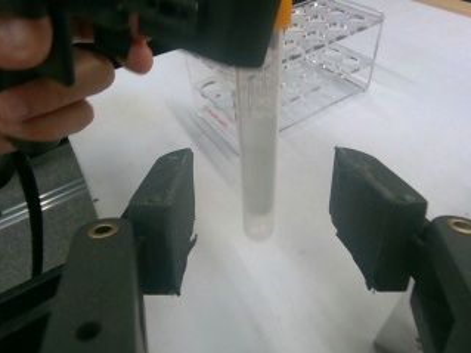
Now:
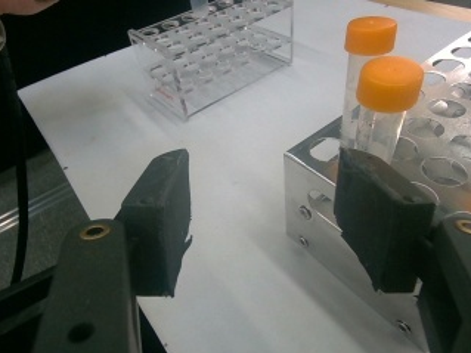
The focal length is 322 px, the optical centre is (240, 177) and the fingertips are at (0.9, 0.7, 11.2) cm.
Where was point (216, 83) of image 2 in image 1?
[277, 108]
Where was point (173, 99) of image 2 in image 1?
[225, 125]
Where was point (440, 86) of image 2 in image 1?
out of view
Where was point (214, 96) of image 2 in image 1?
[274, 123]
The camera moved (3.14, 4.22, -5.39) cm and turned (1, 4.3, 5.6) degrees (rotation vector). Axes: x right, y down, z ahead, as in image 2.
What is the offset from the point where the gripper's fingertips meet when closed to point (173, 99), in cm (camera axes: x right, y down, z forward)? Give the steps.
Match in image 1: (225, 125)
Lens distortion: small
Corrected for the turn = (225, 125) rotated by (-1, -4.3, -5.6) degrees = (196, 133)
Parallax in y = 133 − 99 = 34 px
Pixels from centre = 133 − 177 = -44 px
Depth = (focal length × move down − pixels from centre × move ahead) ÷ parallax = (322 × 4.22 − (-44) × (-5.39)) ÷ 34 = (1358.84 − 237.16) ÷ 34 = 1121.68 ÷ 34 = 33.0 cm
Right of the camera = (x − centre x) × depth ÷ focal length = (173 − 240) × 33.0 ÷ 322 = -6.9 cm
Down from the camera = (y − centre y) × depth ÷ focal length = (99 − 177) × 33.0 ÷ 322 = -8.0 cm
From the fingertips = (right, down, depth) − fingertips = (-6.9, -8.0, 33.0) − (0.9, 0.7, 11.2) = (-7.8, -8.7, 21.8) cm
Is that point where the fingertips would close? no
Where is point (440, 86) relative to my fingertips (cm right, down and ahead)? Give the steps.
Match in image 1: out of view, so can't triangulate
Depth by eye ≈ 19.3 cm
Right of the camera = (x − centre x) × depth ÷ focal length = (440 − 240) × 19.3 ÷ 322 = 12.0 cm
Down from the camera = (y − centre y) × depth ÷ focal length = (86 − 177) × 19.3 ÷ 322 = -5.5 cm
From the fingertips = (right, down, depth) − fingertips = (12.0, -5.5, 19.3) − (0.9, 0.7, 11.2) = (11.1, -6.2, 8.1) cm
Is that point where the fingertips would close? no
